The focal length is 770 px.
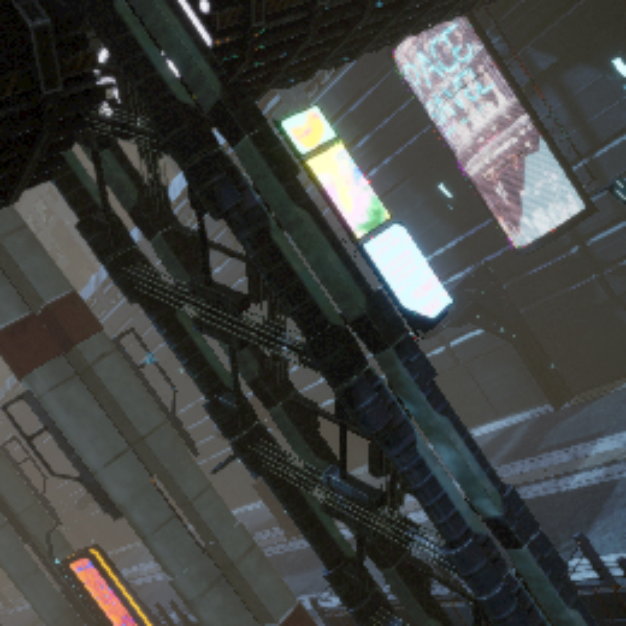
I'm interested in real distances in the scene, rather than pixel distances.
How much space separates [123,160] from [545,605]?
8366 millimetres

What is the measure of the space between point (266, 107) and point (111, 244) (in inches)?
684

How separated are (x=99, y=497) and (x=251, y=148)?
33.4 ft

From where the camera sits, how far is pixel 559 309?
2236cm

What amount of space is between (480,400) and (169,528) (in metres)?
12.9

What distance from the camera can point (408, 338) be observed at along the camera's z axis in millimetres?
9426

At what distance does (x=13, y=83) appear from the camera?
762 cm

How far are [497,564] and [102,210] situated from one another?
696cm

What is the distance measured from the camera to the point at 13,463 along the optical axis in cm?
2604

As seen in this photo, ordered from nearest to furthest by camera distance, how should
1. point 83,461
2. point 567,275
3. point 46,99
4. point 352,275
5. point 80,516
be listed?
point 46,99, point 352,275, point 83,461, point 567,275, point 80,516

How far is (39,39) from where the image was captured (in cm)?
760

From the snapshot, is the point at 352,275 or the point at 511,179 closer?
the point at 352,275

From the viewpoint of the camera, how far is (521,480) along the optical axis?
19.7 metres

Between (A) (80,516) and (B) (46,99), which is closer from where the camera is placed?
(B) (46,99)

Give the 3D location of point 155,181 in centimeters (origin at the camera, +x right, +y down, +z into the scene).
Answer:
(-222, -178, 1098)

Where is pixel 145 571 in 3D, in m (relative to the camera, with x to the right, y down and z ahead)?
(-8.80, 13.70, 39.28)

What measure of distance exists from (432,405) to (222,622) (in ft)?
32.7

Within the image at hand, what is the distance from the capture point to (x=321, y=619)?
19376 millimetres

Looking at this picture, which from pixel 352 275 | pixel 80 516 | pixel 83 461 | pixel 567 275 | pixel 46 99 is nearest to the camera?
pixel 46 99

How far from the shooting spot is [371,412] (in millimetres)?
8713

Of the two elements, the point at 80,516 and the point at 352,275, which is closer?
the point at 352,275

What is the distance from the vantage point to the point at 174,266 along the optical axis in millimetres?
11206

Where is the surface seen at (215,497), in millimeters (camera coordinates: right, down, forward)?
(-2299, 4384, 17726)
